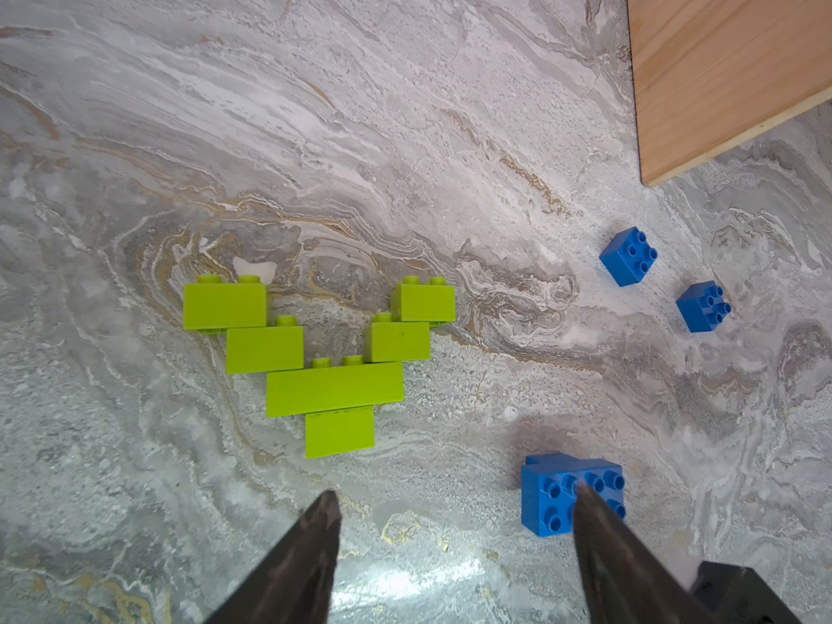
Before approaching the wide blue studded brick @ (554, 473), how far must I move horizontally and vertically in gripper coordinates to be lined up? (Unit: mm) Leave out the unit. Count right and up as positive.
(56, -86)

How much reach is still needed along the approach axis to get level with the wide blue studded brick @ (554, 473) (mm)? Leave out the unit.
79

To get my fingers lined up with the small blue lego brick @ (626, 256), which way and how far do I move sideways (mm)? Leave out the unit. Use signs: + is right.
131

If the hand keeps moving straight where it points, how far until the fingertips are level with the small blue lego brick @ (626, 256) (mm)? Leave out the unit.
197

